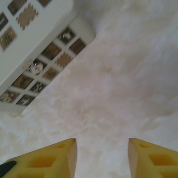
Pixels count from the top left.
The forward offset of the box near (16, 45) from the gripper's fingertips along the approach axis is 176 mm.
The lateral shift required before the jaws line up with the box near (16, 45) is 139 mm to the left.
